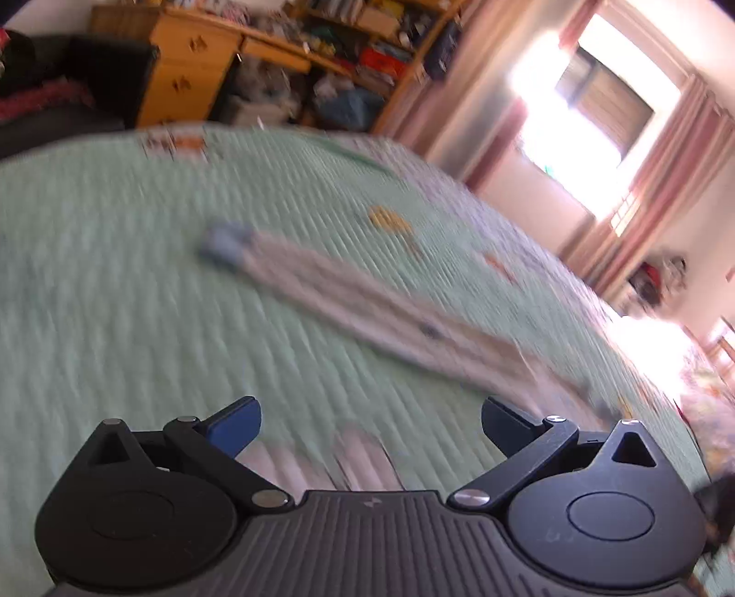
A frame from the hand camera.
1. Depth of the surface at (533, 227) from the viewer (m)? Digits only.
2.25
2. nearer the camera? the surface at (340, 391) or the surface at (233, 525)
surface at (233, 525)
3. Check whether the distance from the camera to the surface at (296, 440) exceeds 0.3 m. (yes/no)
no
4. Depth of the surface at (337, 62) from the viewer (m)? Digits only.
1.66
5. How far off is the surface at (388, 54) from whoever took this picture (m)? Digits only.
1.60
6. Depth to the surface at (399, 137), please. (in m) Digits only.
2.03
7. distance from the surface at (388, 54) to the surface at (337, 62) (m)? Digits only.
0.31
